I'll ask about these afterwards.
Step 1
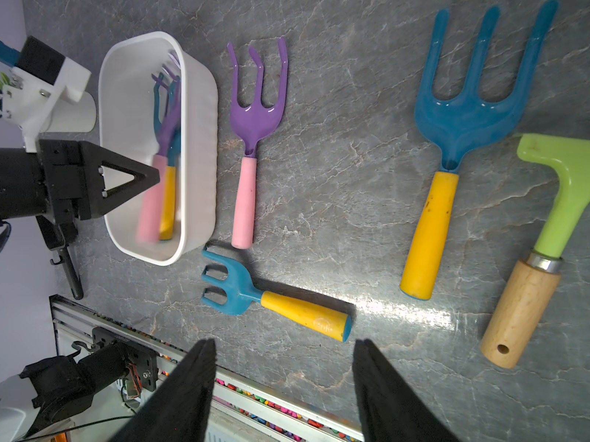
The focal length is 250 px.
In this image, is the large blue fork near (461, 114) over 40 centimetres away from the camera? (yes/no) No
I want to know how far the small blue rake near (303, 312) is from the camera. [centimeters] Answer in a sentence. The distance between the lens and the small blue rake near (303, 312) is 27.0 centimetres.
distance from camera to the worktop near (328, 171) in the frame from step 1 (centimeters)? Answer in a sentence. In camera coordinates, the worktop near (328, 171) in the frame from step 1 has a depth of 26.2 centimetres.
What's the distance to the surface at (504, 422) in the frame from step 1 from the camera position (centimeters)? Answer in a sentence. The depth at the surface at (504, 422) in the frame from step 1 is 22.6 centimetres.
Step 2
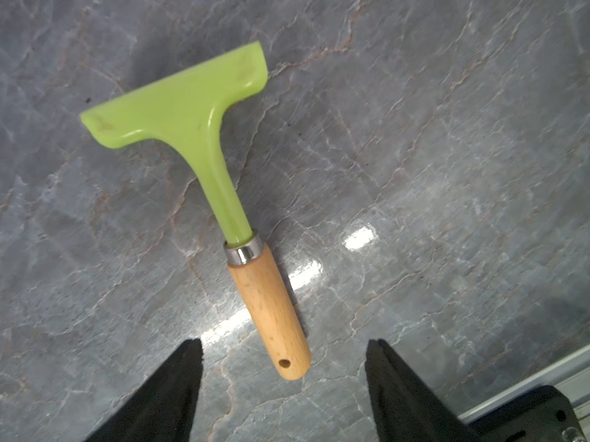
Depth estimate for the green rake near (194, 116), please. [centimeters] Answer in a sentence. The camera sees the green rake near (194, 116) at a depth of 9.8 centimetres.
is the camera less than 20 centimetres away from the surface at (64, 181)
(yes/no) Yes
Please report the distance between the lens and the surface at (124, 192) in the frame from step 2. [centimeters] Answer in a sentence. Relative to the camera, the surface at (124, 192) in the frame from step 2 sits at a depth of 13.5 centimetres.
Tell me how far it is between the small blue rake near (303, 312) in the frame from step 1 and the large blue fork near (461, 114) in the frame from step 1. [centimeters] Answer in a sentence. The estimated distance from the large blue fork near (461, 114) in the frame from step 1 to the small blue rake near (303, 312) in the frame from step 1 is 22.1 centimetres.
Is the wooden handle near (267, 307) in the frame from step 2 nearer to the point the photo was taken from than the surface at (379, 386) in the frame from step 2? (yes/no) No
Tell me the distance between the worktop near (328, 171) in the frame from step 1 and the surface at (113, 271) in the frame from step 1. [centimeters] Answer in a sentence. The worktop near (328, 171) in the frame from step 1 and the surface at (113, 271) in the frame from step 1 sit about 46.0 centimetres from each other.
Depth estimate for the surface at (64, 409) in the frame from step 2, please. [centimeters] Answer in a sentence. Seen from the camera, the surface at (64, 409) in the frame from step 2 lies at a depth of 16.5 centimetres.
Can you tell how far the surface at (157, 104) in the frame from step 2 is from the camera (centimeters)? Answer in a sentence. Seen from the camera, the surface at (157, 104) in the frame from step 2 lies at a depth of 9.6 centimetres.
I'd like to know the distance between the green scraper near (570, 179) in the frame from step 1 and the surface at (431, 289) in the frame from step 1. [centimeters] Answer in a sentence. As the crow flies, the green scraper near (570, 179) in the frame from step 1 to the surface at (431, 289) in the frame from step 1 is 11.0 centimetres.
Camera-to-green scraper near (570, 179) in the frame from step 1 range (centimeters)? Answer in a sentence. The range from the camera to the green scraper near (570, 179) in the frame from step 1 is 16.4 centimetres.
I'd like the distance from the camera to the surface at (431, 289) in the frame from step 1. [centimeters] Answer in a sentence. The camera sees the surface at (431, 289) in the frame from step 1 at a depth of 21.7 centimetres.
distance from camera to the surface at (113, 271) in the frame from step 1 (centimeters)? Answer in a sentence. The surface at (113, 271) in the frame from step 1 appears at a camera distance of 46.4 centimetres.
